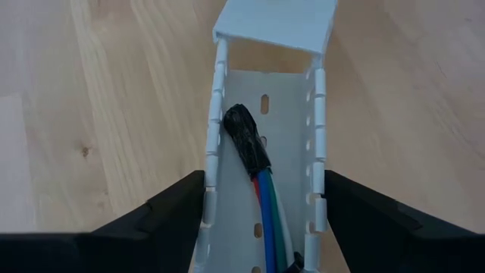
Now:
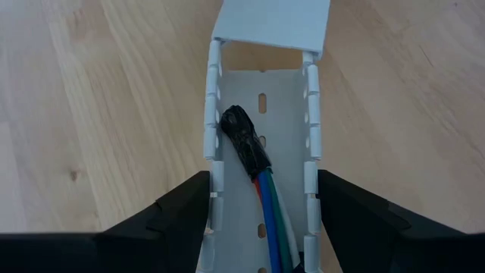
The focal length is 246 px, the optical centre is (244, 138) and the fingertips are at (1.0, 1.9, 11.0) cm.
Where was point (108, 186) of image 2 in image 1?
[120, 164]
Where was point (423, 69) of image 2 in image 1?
[436, 78]
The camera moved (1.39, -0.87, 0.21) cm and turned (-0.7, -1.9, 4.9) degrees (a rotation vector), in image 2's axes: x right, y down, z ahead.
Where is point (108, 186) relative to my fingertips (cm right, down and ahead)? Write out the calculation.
Match in image 1: (120, 164)
Lens distortion: small
Without the rotation = (120, 164) rotated by (0.7, 1.9, -4.9) degrees = (133, 171)
Shift in x = 133 - 108 = 25 px
Pixels from centre = 133 - 244 = -111 px
Depth = (focal length × move right - pixels from centre × move ahead) / shift = (246 × 1.39 - (-111) × 0.21) / 25 = (341.94 - (-23.31)) / 25 = 365.25 / 25 = 14.6 cm
Right of the camera = (x - centre x) × depth / focal length = (108 - 244) × 14.6 / 246 = -8.1 cm
Down from the camera = (y - centre y) × depth / focal length = (186 - 138) × 14.6 / 246 = 2.8 cm
From the fingertips = (right, down, depth) - fingertips = (-8.1, 2.8, 14.6) - (1.0, 1.9, 11.0) = (-9.1, 0.9, 3.6) cm
Between the fingers? no
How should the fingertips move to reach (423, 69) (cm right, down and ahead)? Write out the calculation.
Match in image 1: (436, 78)
Lens distortion: small
Without the rotation = (436, 78) rotated by (0.7, 1.9, -4.9) degrees = (444, 56)
Shift in x = 444 - 423 = 21 px
Pixels from centre = 444 - 244 = 200 px
Depth = (focal length × move right - pixels from centre × move ahead) / shift = (246 × 1.39 - 200 × 0.21) / 21 = (341.94 - 42) / 21 = 299.94 / 21 = 14.3 cm
Right of the camera ≈ 10.6 cm
Down from the camera ≈ -4.1 cm
From the fingertips = (right, down, depth) - fingertips = (10.6, -4.1, 14.3) - (1.0, 1.9, 11.0) = (9.6, -6.0, 3.3) cm
Between the fingers? no
